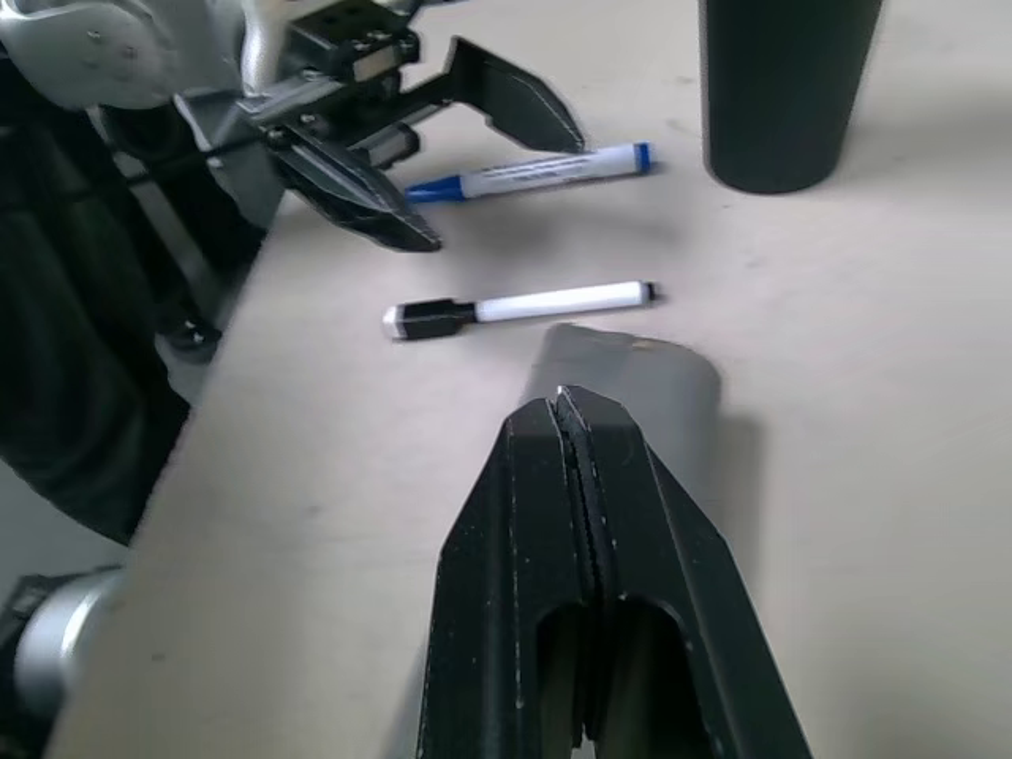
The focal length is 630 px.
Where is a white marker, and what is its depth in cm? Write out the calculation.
Pixel: (422, 320)
Endpoints: (385, 325), (656, 291)
Size in pixels = sqrt((656 - 385)^2 + (325 - 291)^2) = 273 px
Actual size ≈ 10.8 cm
Depth = focal length * actual size / size in pixels = 630 * 10.8 / 273 = 24.9 cm
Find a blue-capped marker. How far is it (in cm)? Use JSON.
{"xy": [623, 158], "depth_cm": 30.0}
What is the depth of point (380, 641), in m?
0.175
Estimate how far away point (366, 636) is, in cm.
17.7
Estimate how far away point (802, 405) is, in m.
0.194
